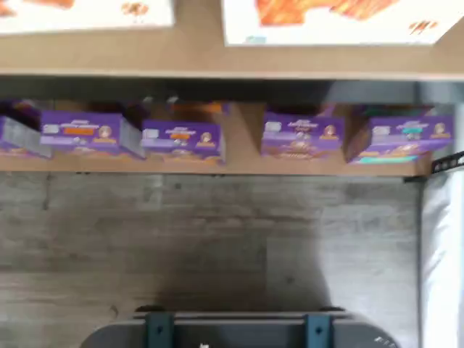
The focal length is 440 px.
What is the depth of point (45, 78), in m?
0.324
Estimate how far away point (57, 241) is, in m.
1.034
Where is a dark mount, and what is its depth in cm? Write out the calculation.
Location: (232, 330)
Opposite edges: (98, 328), (380, 328)
Size in pixels = 380 - 98 = 282 px
Real size: about 43.4 cm
Distance = focal length * real size / size in pixels = 440 * 43.4 / 282 = 67.7 cm
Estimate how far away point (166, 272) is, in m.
1.019
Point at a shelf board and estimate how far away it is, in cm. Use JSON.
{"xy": [203, 54], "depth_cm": 30.2}
